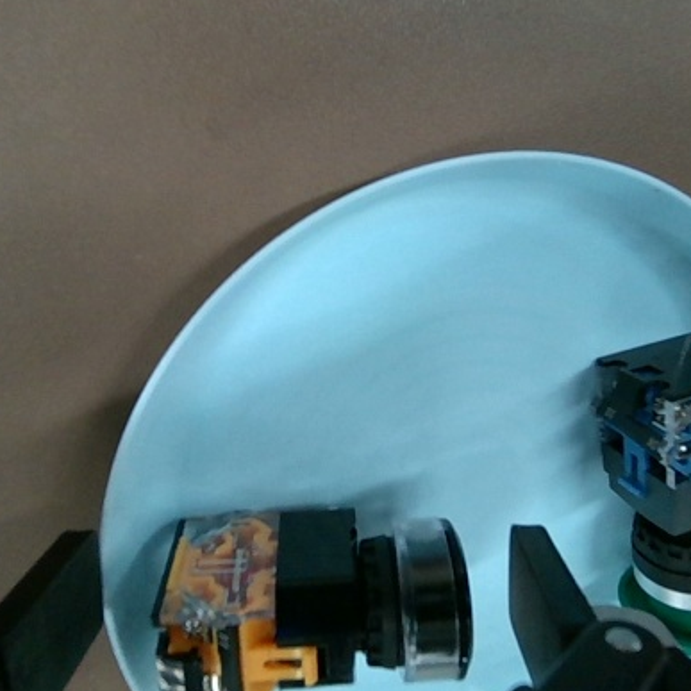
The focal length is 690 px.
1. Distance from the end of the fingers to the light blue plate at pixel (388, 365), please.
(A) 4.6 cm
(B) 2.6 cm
A
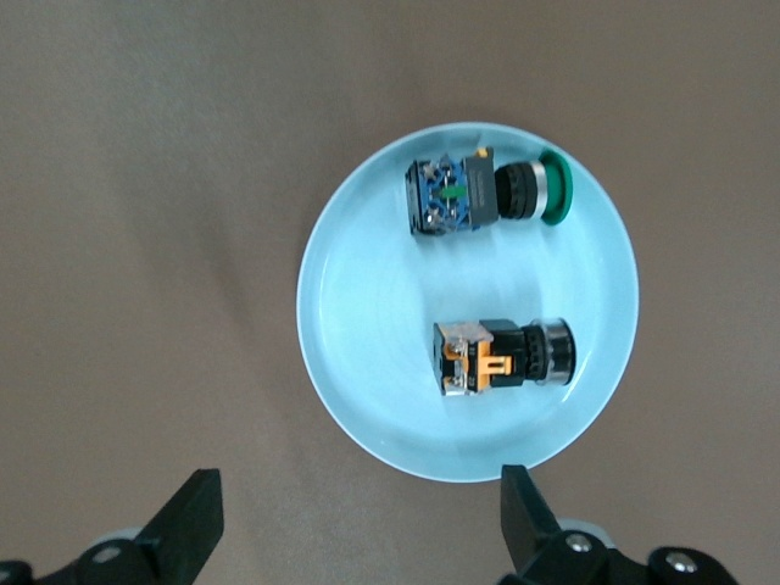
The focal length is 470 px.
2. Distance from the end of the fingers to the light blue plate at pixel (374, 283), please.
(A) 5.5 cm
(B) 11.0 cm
B
